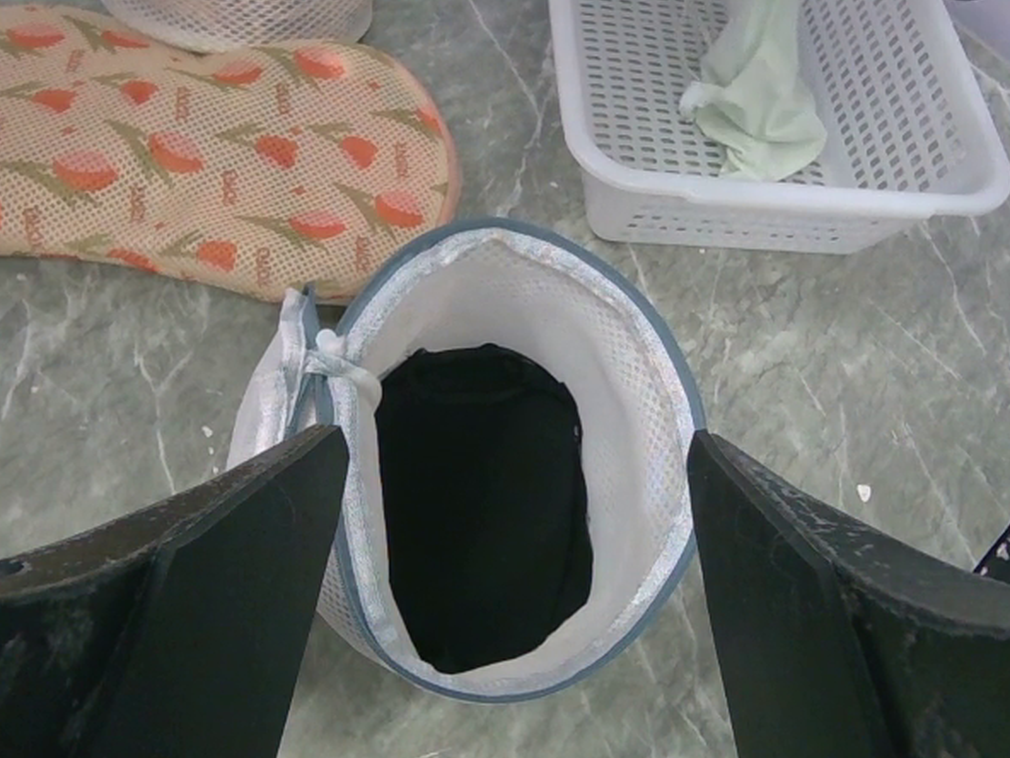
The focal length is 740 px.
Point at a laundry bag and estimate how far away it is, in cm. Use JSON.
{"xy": [495, 303], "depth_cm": 34.0}
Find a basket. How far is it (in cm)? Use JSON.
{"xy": [911, 164], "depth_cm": 48.1}
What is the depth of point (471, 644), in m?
0.33
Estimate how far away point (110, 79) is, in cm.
40.7
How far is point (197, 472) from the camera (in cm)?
37.2
